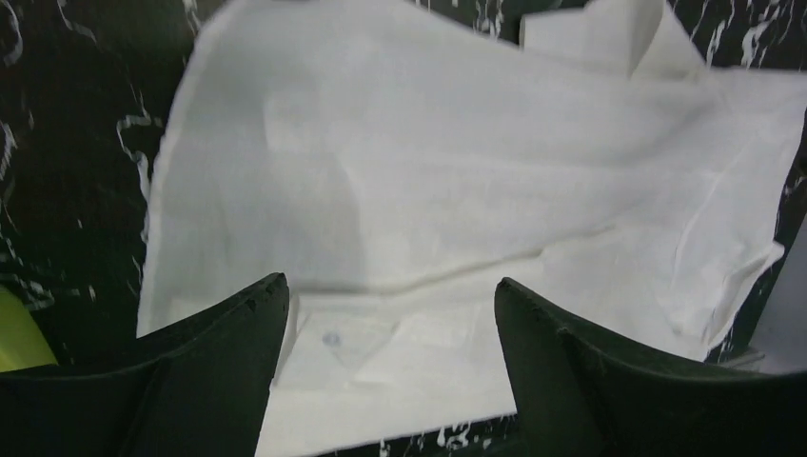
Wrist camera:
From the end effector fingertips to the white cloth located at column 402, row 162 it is 6.1 inches.
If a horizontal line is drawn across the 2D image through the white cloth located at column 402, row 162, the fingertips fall below it.
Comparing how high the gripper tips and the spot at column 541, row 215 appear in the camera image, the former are lower.
